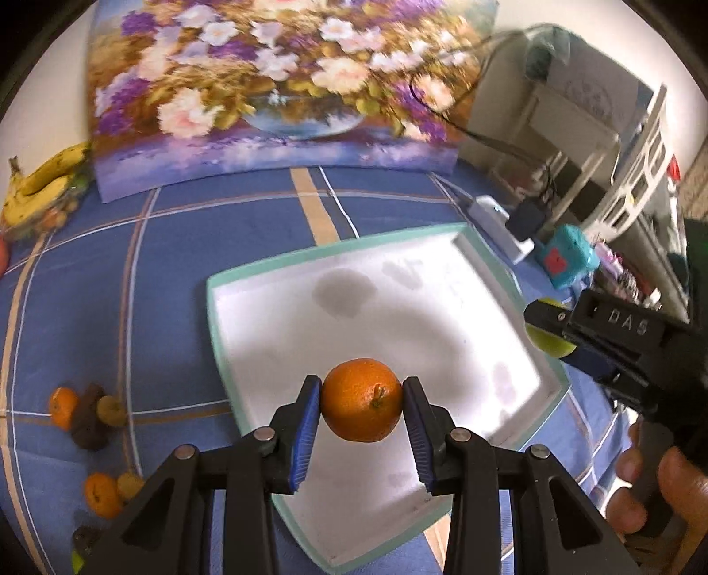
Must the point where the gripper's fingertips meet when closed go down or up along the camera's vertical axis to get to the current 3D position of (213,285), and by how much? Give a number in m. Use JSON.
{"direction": "up", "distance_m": 0.054}

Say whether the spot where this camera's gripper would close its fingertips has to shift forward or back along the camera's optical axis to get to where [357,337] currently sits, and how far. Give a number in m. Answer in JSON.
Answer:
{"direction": "forward", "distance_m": 0.098}

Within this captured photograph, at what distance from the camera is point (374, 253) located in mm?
271

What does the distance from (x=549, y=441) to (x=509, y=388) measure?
86 millimetres

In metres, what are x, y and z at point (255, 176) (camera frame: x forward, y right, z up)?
(0.316, -0.138, 0.182)

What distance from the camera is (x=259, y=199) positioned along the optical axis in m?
0.293

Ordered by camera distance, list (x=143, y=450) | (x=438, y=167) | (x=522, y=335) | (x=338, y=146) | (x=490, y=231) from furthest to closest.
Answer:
(x=438, y=167), (x=490, y=231), (x=338, y=146), (x=522, y=335), (x=143, y=450)

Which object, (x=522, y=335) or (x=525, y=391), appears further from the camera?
(x=522, y=335)

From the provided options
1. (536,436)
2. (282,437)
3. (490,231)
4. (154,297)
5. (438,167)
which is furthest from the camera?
(438,167)

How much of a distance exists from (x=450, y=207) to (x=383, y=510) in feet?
1.318

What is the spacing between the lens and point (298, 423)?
0.078 meters

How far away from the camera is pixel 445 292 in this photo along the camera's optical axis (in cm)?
27.9

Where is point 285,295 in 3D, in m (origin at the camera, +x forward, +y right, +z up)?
(0.231, -0.063, 0.014)

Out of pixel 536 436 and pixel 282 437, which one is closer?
pixel 282 437

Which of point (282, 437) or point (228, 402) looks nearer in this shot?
point (282, 437)

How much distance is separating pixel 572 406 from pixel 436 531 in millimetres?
232

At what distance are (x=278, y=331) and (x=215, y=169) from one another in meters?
0.259

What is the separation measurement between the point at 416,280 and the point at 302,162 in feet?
0.780

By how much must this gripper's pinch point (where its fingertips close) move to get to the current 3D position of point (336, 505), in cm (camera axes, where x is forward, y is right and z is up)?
(2.6, -1.5, -10.4)

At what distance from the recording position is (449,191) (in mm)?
413

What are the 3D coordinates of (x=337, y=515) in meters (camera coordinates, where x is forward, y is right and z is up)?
(0.152, -0.014, -0.145)

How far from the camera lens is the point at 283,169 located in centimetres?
33.9

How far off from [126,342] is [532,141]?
85.7cm

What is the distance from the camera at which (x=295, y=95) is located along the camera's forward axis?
263 mm

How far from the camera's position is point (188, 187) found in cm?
28.0

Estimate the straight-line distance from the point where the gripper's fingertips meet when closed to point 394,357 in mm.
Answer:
101

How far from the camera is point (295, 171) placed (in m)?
0.340
